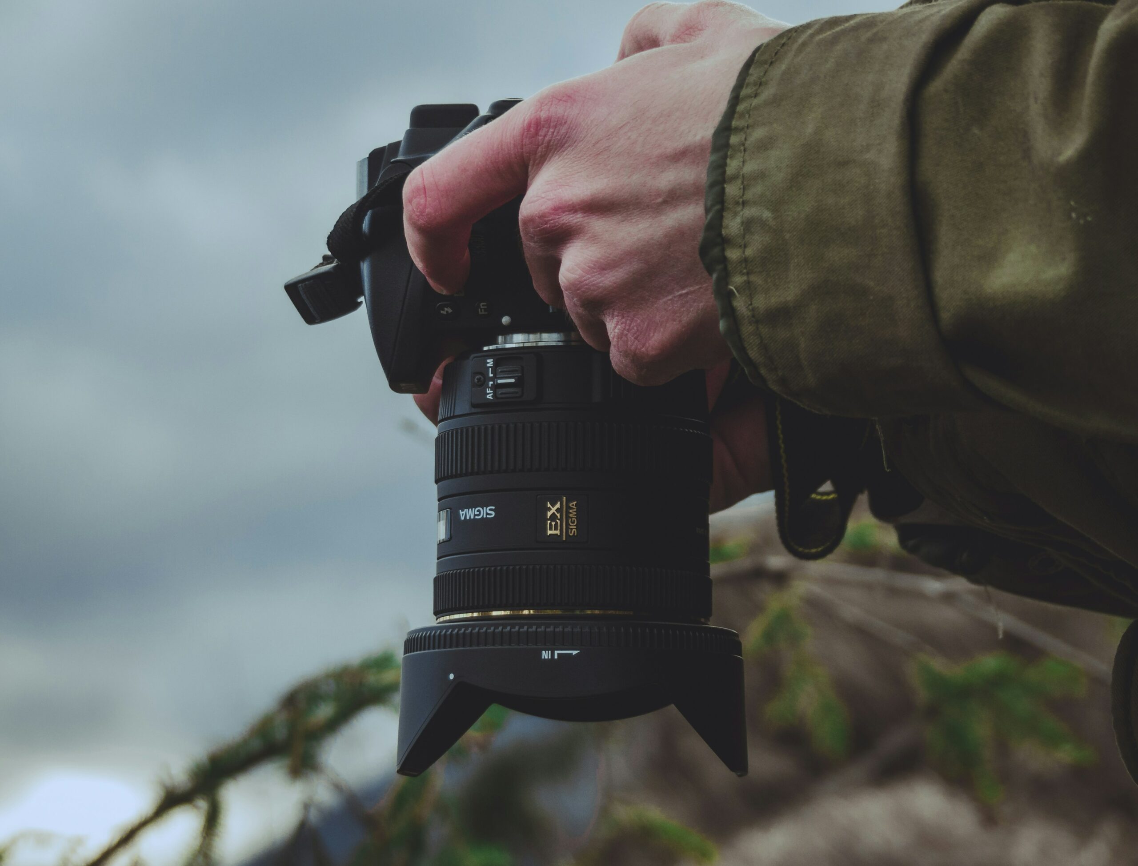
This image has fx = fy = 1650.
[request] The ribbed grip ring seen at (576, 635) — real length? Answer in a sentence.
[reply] It's about 10.6 centimeters long.
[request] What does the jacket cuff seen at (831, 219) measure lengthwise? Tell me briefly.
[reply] Probably 10.1 centimeters.
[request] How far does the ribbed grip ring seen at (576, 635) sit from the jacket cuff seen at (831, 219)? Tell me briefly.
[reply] Roughly 17.1 centimeters in a straight line.
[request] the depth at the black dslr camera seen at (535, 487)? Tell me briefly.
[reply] Roughly 54.6 centimeters from the viewpoint.
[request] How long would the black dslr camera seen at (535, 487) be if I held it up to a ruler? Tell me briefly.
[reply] Looks like 24.0 centimeters.
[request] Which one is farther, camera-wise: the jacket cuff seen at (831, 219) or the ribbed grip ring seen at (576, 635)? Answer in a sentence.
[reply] The ribbed grip ring is further away.
